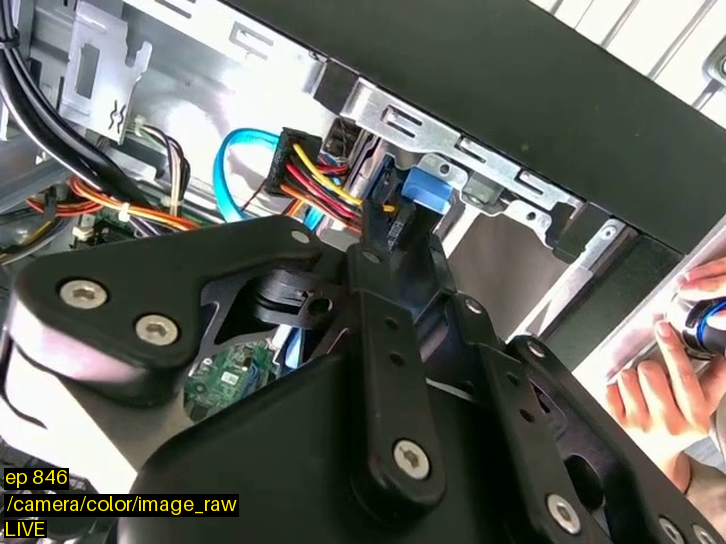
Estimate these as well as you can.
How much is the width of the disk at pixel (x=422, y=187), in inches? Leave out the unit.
0.4
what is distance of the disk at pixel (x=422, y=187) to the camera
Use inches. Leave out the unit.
5.9
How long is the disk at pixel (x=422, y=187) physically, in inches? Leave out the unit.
0.6
